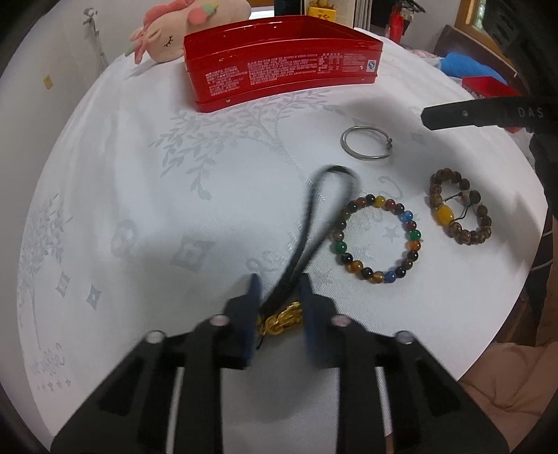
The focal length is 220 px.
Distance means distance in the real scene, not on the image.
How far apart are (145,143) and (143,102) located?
0.418 ft

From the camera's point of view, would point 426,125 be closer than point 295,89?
Yes

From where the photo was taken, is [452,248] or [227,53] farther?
[227,53]

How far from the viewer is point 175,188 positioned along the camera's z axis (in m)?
0.158

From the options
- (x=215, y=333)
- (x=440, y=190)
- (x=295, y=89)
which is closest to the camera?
(x=215, y=333)

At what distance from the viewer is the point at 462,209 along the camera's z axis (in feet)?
0.450

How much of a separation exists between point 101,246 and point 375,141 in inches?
10.42

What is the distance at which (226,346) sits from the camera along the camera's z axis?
6.7cm

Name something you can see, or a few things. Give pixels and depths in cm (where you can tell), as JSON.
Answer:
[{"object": "gold charm", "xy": [283, 320], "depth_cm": 11.1}, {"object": "plain silver bangle", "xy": [366, 143]}]

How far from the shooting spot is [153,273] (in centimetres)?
12.8

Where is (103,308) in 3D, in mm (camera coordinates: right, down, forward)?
(-138, 62, 116)

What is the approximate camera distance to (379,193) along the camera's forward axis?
0.148 m

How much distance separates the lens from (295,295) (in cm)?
12.0

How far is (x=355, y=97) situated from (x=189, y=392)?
284 mm

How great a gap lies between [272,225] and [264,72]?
16.9 cm

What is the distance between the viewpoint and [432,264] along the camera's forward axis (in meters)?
0.122

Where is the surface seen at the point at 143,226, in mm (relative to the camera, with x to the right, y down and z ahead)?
(-107, -3, 144)

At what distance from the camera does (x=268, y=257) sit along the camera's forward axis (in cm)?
13.1
